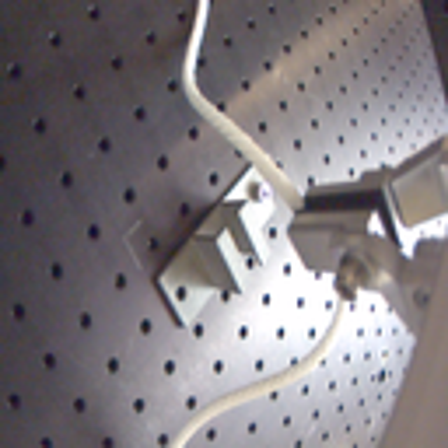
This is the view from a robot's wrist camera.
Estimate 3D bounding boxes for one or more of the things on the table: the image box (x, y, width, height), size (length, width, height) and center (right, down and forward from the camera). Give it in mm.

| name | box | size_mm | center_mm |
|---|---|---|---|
| metal mounting bracket | [158, 168, 115, 158] | [86, 40, 29] | [6, 12, 214] |

